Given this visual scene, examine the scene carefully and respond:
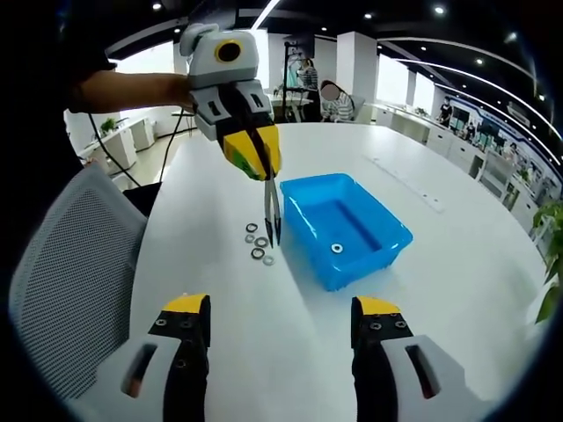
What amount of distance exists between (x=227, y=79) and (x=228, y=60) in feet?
0.082

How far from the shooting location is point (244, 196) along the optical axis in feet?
1.112

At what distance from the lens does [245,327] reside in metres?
0.162

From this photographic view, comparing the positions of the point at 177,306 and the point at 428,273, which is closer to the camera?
the point at 177,306

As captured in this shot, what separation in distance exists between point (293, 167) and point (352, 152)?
23.4 centimetres

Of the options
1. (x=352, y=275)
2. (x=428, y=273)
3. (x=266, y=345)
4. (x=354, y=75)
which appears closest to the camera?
(x=266, y=345)

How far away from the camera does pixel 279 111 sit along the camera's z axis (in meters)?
2.501

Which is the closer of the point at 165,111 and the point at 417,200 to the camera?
the point at 417,200

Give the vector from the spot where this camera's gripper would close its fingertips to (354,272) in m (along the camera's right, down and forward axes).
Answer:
(0.064, -0.007, 0.038)

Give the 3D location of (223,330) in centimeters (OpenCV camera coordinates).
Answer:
(-6.1, 11.8, 15.8)

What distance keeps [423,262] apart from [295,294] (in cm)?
20.2

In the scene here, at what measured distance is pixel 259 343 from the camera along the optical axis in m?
0.150

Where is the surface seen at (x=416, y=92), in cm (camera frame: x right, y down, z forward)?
(404.1, -370.0, 359.4)

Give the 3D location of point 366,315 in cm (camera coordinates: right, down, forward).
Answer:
(5.8, 6.9, 10.6)

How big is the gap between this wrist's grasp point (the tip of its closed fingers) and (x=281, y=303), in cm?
6.9

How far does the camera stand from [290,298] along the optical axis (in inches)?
7.48

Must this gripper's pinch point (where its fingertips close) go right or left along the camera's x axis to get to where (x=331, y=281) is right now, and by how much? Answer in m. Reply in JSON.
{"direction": "right", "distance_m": 0.046}

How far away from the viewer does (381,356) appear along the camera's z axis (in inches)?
2.51

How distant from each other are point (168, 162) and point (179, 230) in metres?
2.655

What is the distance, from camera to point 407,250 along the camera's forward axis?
23.7cm

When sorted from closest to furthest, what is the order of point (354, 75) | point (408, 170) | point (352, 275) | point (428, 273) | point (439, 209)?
point (352, 275), point (428, 273), point (439, 209), point (408, 170), point (354, 75)

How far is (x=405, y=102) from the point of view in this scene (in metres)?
3.782

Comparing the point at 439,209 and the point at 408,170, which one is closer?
the point at 439,209

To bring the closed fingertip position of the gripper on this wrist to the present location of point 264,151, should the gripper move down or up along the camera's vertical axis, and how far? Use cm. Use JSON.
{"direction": "up", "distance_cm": 11.5}

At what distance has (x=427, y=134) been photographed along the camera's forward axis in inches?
92.29

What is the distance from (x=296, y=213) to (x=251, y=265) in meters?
0.088

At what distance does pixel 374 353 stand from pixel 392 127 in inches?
129.62
